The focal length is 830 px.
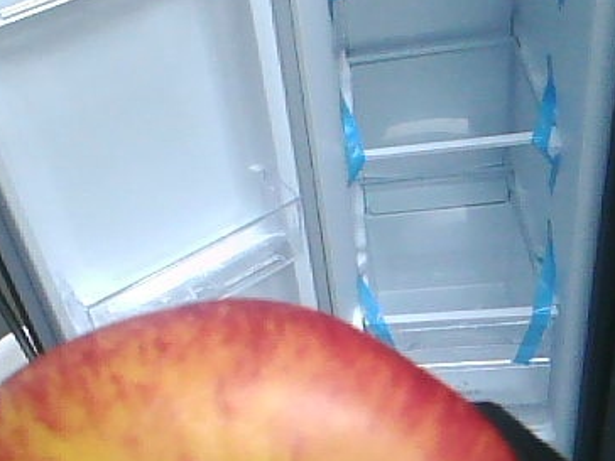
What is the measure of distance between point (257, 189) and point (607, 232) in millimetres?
474

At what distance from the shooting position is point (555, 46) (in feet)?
3.89

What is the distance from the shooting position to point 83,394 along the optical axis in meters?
0.09

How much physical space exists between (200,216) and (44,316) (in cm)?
20.6

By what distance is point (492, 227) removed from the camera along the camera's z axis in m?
1.55

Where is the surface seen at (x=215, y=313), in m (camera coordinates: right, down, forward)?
(-0.011, 0.010, 0.096)

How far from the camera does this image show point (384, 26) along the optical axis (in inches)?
57.36

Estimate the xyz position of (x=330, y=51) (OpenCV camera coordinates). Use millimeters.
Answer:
(29, -233, 1099)

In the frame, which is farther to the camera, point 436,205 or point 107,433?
point 436,205

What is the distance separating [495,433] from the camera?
0.10 meters

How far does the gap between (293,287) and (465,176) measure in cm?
68.2

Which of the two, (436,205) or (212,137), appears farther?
(436,205)

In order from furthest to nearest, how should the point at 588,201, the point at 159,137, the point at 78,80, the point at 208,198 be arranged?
the point at 588,201
the point at 208,198
the point at 159,137
the point at 78,80

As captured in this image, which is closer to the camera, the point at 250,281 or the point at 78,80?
the point at 78,80

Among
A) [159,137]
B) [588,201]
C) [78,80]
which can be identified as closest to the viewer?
[78,80]

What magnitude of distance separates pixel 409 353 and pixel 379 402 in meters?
1.29

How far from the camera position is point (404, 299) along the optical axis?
58.35 inches

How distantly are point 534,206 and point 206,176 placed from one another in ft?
2.25

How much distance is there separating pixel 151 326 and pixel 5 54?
2.298 ft

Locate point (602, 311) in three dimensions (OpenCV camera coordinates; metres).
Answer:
(0.409, 0.114, 1.202)

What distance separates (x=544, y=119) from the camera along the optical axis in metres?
1.21

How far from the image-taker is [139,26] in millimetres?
793

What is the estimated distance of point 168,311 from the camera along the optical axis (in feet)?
0.32
